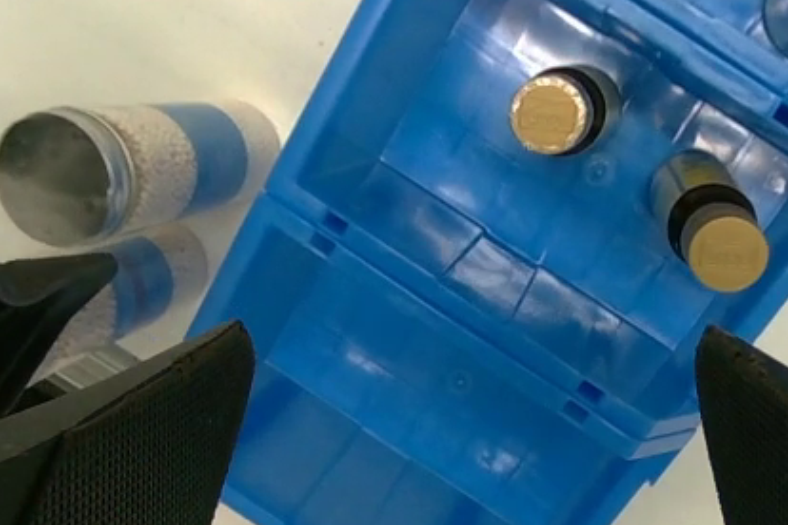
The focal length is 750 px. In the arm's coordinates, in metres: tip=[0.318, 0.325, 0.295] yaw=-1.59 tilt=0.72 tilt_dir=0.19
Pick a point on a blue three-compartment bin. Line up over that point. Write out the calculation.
Blue three-compartment bin: at (474, 316)
Spot straight below the gripper: (578, 196)
Error right in the picture ≈ -0.035 m
Error up in the picture ≈ -0.043 m
Picture right, in the arm's axes = (cos(yaw), sin(yaw)) = (cos(-1.59), sin(-1.59)) = (-0.019, -1.000)
Picture up, in the arm's axes = (-sin(yaw), cos(yaw)) = (1.000, -0.019)
Move = error right × picture right + error up × picture up = -0.035 × (-0.019, -1.000) + (-0.043) × (1.000, -0.019) = (-0.042, 0.036) m
New position = tip + move = (0.318, 0.325) + (-0.042, 0.036) = (0.276, 0.361) m
Length of the move = √((-0.042)² + 0.036²) = 0.055 m
Lined up to begin with (within 0.02 m)? 0.055 ≥ 0.02, so no
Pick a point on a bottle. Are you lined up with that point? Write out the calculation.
Bottle: at (716, 236)
Spot straight below the gripper: (578, 196)
Error right in the picture ≈ 0.060 m
Error up in the picture ≈ 0.004 m
Picture right, in the arm's axes = (cos(yaw), sin(yaw)) = (cos(-1.59), sin(-1.59)) = (-0.019, -1.000)
Picture up, in the arm's axes = (-sin(yaw), cos(yaw)) = (1.000, -0.019)
Move = error right × picture right + error up × picture up = 0.060 × (-0.019, -1.000) + 0.004 × (1.000, -0.019) = (0.003, -0.060) m
New position = tip + move = (0.318, 0.325) + (0.003, -0.060) = (0.321, 0.265) m
Length of the move = √(0.003² + (-0.060)²) = 0.060 m
Lined up (within 0.02 m)? 0.060 ≥ 0.02, so no
